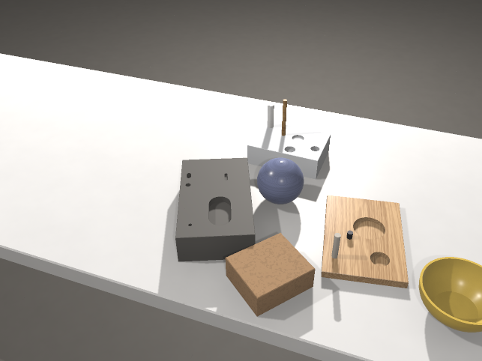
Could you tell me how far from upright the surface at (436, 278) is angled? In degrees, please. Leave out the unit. 38
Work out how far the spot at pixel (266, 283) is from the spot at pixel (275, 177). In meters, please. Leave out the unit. 0.18
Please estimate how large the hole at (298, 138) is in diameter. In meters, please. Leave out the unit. 0.02
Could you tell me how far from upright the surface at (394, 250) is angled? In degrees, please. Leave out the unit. 90
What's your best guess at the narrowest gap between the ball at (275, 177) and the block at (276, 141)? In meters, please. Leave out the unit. 0.03
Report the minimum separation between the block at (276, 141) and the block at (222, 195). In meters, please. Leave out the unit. 0.04
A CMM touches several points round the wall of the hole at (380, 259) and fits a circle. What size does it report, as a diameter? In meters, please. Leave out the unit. 0.03
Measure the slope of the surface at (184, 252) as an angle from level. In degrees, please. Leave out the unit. 90
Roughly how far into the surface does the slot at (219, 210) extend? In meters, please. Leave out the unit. 0.01
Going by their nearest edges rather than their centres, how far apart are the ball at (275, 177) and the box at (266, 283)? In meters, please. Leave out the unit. 0.08
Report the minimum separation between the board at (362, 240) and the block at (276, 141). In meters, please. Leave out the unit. 0.06
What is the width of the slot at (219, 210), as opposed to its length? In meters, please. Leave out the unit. 0.03
